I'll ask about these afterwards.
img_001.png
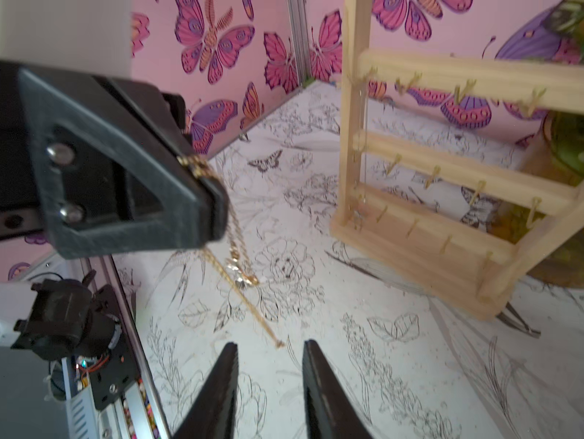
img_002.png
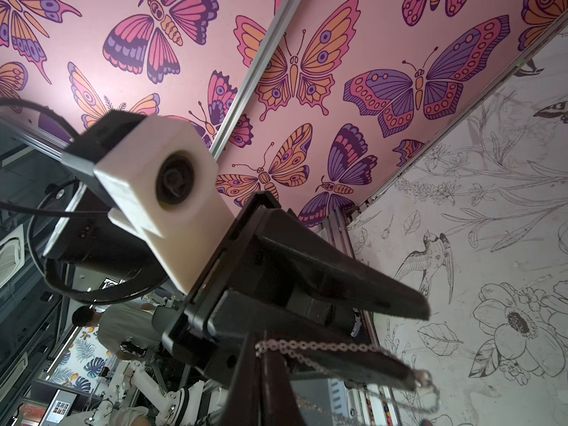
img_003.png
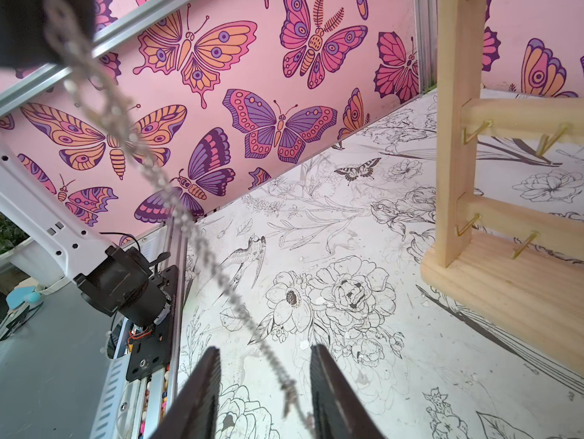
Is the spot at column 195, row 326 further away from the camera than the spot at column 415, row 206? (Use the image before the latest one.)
no
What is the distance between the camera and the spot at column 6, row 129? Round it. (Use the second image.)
22 inches.
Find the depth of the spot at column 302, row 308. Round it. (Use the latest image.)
The depth is 14 inches.
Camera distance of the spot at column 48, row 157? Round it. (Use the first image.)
Roughly 3 inches.
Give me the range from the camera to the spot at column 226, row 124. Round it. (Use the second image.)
Its depth is about 22 inches.
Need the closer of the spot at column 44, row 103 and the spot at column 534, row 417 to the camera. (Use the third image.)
The spot at column 534, row 417 is the nearer one.
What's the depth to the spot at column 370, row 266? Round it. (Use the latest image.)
I'd say 14 inches.
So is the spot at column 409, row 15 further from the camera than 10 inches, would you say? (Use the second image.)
yes
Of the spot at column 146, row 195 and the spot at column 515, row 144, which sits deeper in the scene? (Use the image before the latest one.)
The spot at column 515, row 144 is further.
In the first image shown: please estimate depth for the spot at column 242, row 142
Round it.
Its depth is about 25 inches.
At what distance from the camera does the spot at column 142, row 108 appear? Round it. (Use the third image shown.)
About 21 inches from the camera.
